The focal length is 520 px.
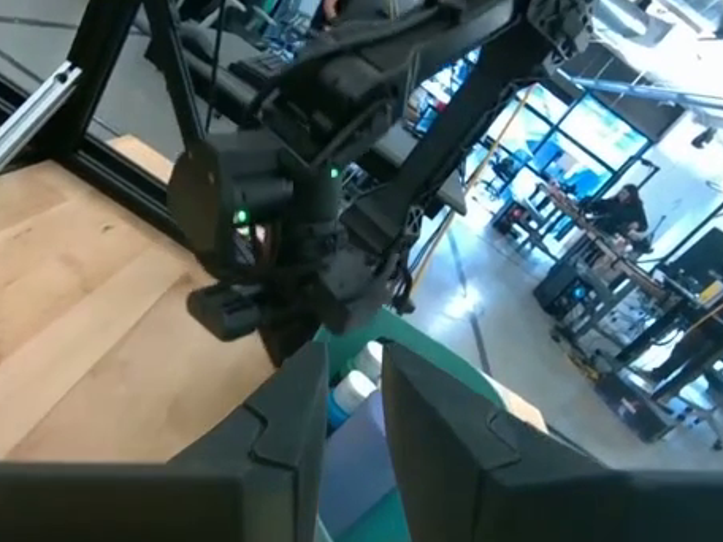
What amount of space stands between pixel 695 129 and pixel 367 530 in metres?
5.79

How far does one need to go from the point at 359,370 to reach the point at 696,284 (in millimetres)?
4545

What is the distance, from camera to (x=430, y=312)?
3291 mm

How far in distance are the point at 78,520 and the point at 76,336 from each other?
40.1cm

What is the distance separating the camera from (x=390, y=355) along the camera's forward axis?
3.93 inches

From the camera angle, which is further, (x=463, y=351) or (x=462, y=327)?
(x=462, y=327)

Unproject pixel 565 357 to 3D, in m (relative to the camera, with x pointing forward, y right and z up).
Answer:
(4.314, 1.637, -0.702)

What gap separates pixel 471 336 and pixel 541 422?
2665 millimetres

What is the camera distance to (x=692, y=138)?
16.530 feet

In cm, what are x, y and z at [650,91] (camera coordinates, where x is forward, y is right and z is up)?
(501.1, 266.4, 166.6)

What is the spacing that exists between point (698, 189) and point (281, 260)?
5.55 metres

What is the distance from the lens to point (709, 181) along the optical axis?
4.90m

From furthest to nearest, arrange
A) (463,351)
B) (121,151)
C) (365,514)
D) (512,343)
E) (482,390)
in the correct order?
(512,343) → (463,351) → (121,151) → (482,390) → (365,514)

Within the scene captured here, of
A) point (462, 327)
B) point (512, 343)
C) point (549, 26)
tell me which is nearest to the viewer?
point (549, 26)

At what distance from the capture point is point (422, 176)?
20.64 inches

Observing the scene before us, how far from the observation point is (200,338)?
469mm

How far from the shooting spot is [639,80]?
16.507 ft

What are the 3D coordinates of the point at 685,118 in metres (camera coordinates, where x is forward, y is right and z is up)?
(5.048, 2.994, 1.419)

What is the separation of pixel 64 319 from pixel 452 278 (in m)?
3.86

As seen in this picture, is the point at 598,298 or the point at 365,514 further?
the point at 598,298

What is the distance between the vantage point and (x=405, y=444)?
0.09 meters

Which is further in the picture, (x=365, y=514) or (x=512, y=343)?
(x=512, y=343)

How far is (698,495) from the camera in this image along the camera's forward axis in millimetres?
37
